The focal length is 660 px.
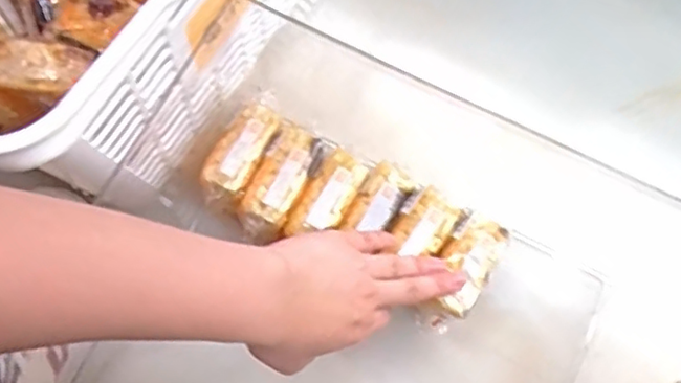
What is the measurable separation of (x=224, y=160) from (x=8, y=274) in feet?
0.845

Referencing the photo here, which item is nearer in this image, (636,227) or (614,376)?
(614,376)

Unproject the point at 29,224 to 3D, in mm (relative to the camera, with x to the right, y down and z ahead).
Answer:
(-110, 12, 234)

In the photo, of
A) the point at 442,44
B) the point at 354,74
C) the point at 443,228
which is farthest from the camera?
the point at 442,44

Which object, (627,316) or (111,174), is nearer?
(111,174)

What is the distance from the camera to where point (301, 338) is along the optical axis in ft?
1.221

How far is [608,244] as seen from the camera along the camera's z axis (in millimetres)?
531

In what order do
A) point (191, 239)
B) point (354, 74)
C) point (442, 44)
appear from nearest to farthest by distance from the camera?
point (191, 239), point (354, 74), point (442, 44)

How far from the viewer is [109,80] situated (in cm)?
31.3

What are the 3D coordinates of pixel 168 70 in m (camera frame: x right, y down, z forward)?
(-0.101, -0.071, 0.385)

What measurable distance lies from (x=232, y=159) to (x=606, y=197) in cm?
30.6

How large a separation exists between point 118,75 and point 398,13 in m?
0.356

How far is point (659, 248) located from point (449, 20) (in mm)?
276

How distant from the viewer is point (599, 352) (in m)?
0.491

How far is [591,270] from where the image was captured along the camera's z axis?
0.522 meters

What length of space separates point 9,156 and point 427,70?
0.436 metres

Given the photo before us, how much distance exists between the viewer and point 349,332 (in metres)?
0.398

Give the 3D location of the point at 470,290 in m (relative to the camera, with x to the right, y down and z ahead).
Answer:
(0.091, 0.069, 0.462)

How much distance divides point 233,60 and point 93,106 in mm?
185

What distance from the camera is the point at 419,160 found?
0.542 metres

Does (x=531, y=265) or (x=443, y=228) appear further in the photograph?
(x=531, y=265)

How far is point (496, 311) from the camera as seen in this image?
51.1cm

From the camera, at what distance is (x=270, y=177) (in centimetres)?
47.3
